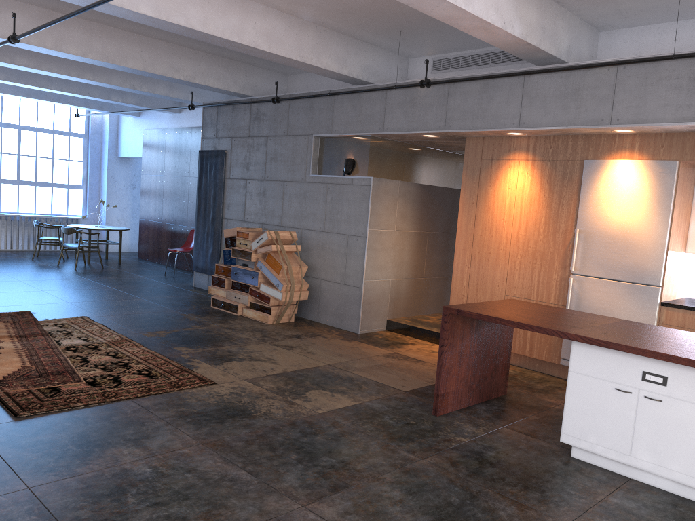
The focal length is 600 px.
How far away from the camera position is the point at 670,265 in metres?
6.06

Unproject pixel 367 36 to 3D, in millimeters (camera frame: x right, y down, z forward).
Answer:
(-77, -3130, 7944)

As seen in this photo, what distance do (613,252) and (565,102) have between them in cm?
163

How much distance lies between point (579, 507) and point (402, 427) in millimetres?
1548

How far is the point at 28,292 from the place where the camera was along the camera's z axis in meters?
9.31

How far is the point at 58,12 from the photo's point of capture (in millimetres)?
7997

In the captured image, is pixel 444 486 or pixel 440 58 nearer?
pixel 444 486

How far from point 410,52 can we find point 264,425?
598 centimetres

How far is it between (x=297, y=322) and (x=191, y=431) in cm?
430

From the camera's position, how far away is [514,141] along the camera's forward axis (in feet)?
23.3

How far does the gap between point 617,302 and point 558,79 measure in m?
2.38

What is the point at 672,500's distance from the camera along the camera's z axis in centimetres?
394

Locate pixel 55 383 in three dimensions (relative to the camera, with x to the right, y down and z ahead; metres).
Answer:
(-2.72, 0.94, 5.16)

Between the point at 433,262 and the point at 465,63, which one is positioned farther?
the point at 433,262

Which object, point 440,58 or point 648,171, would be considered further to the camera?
point 440,58

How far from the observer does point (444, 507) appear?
360cm

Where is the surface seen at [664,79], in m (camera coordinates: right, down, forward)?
(2.66, -1.78, 5.50)

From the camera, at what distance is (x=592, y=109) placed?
19.5 ft

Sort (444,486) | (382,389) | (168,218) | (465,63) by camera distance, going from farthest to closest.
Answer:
1. (168,218)
2. (465,63)
3. (382,389)
4. (444,486)

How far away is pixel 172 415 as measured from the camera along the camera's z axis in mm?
4696

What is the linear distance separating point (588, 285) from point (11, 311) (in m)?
7.21

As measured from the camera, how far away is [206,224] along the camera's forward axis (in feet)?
35.4

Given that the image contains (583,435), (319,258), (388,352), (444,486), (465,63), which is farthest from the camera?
(319,258)
